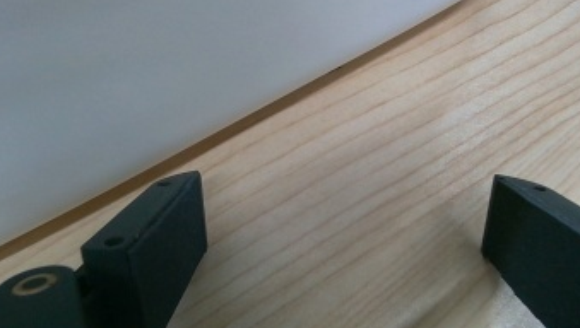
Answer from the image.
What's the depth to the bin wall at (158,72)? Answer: 9.4 cm.
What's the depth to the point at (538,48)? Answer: 13.8 cm.
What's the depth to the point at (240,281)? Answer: 10.1 cm.
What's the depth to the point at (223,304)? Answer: 9.8 cm.
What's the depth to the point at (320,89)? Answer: 13.3 cm.
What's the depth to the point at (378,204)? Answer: 11.0 cm.
